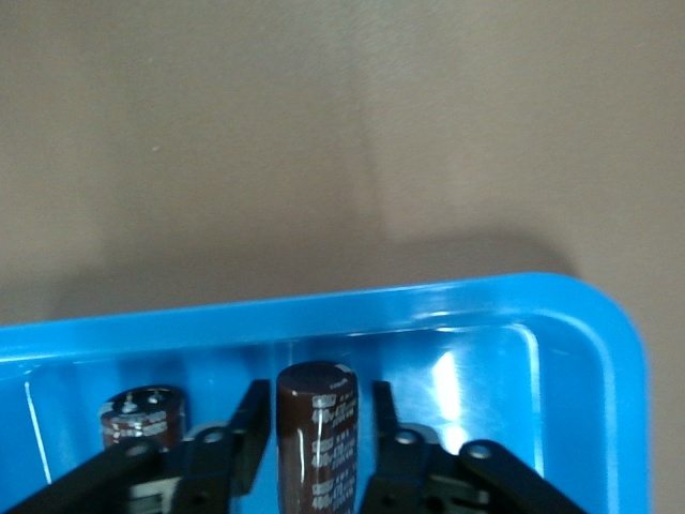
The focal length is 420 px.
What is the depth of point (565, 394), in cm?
15.2
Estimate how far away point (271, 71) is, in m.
0.154
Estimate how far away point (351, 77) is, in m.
0.152
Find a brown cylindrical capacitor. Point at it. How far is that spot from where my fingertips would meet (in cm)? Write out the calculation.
Where the fingertips would meet: at (319, 418), depth: about 16.4 cm
Brown cylindrical capacitor: at (317, 433), depth: about 13.4 cm
Forward = object depth - fingertip depth = 13.4 - 16.4 = -3.0 cm
Right of the fingertips: about 0.1 cm
Down from the fingertips: about -0.7 cm
Total distance = sqrt(forward^2 + right^2 + down^2) = sqrt((-3.0)^2 + 0.1^2 + (-0.7)^2) = 3.1 cm
